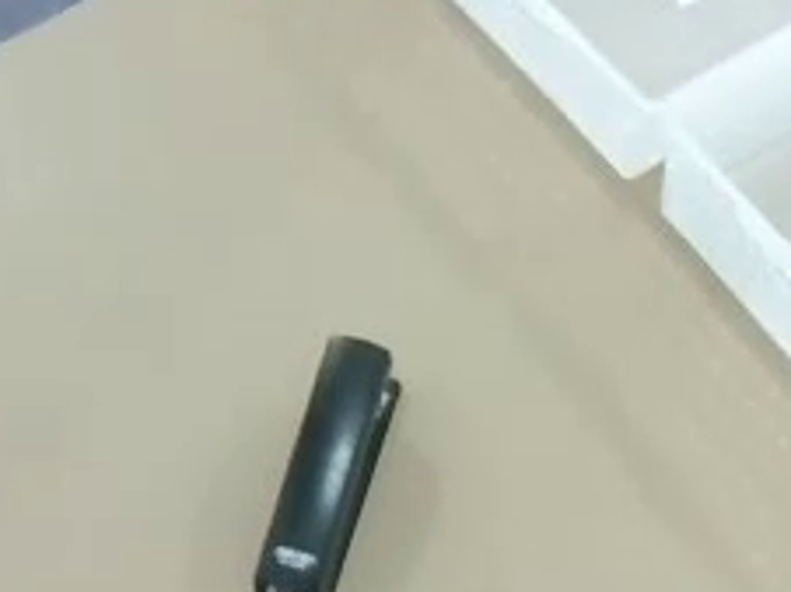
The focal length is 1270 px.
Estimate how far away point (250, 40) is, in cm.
68.1
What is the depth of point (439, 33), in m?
0.671
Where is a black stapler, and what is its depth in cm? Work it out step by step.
Pixel: (351, 404)
Opposite edges: (287, 465), (367, 491)
Apparent size = sqrt((367 - 287)**2 + (491 - 465)**2) = 84 px
Actual size ~ 3.5 cm
Distance from the camera = focal length * actual size / apparent size = 1270 * 3.5 / 84 = 52.9 cm
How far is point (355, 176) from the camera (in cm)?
63.8
